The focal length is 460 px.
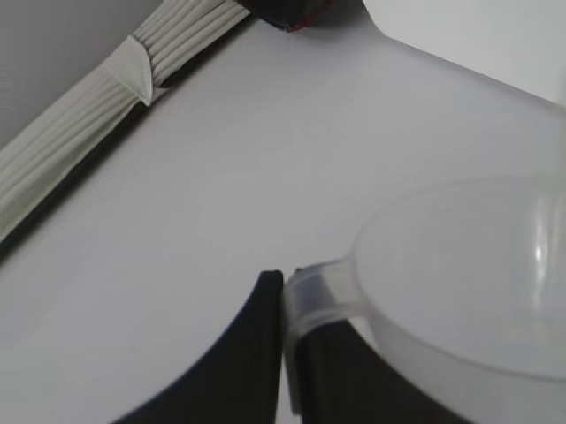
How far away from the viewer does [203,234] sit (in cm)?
52.5

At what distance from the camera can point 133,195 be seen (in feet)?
2.013

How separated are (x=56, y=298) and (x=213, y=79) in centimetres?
37.2

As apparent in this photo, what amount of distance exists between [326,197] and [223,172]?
14.9 centimetres

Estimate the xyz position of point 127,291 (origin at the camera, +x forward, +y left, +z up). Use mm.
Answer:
(518, 182, -104)

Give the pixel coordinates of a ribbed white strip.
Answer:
[97,115]

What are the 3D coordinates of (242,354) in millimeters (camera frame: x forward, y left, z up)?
(81, 8, -27)

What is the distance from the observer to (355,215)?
46.7 cm

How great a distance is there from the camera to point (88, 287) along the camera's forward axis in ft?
1.793

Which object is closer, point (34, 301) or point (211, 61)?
point (34, 301)

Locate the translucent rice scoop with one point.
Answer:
(469, 274)

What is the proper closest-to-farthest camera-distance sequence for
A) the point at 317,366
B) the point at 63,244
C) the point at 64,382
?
the point at 317,366
the point at 64,382
the point at 63,244

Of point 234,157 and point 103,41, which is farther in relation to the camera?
point 103,41

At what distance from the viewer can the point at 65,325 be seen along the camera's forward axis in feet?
1.725

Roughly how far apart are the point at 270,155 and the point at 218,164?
72 millimetres

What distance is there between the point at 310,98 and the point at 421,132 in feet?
0.521

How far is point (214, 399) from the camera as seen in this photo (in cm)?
6.6

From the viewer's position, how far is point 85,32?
752mm

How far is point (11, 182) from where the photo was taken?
0.662 meters
